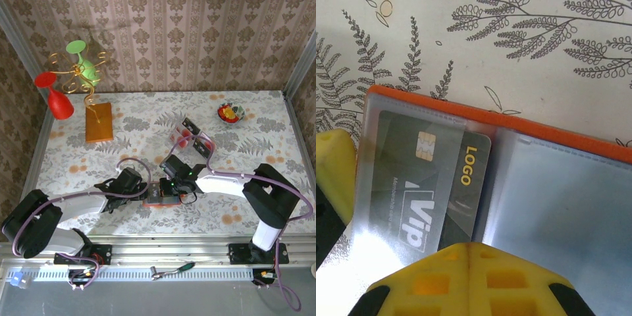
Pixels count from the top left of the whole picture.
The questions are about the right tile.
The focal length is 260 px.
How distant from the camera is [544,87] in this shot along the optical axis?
0.317 feet

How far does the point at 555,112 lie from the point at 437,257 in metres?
0.065

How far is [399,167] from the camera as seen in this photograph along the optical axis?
11.5 cm

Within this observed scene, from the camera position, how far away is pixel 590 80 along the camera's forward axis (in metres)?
0.090

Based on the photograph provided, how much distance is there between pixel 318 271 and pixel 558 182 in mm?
168

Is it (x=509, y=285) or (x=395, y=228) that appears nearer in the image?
(x=509, y=285)

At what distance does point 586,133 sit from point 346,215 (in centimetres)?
10.1

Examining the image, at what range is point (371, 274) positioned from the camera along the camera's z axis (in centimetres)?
13.5

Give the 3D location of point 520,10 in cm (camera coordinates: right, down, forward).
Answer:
(1.7, -5.5, 9.6)

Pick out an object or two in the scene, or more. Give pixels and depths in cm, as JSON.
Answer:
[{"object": "holder", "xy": [549, 135], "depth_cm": 9.2}]

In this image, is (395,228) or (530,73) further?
(395,228)

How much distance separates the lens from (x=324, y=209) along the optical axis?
0.314 feet

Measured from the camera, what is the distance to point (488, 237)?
4.06 inches

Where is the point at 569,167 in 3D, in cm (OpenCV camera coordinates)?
(3.2, 0.3, 8.8)

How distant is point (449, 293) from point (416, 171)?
6.0 cm

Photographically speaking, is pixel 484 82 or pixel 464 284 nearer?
pixel 464 284

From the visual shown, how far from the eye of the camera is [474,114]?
10.3 centimetres

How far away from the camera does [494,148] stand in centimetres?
9.8
